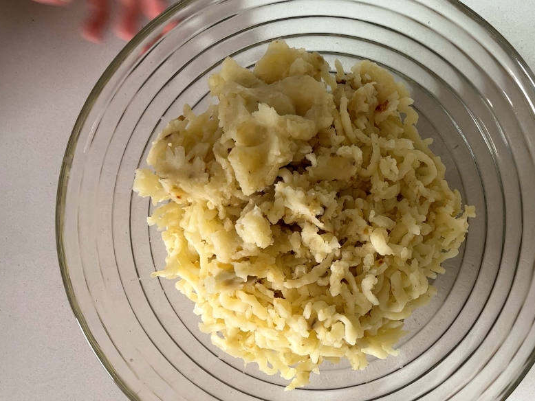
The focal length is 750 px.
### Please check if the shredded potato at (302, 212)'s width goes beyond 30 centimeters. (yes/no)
No.

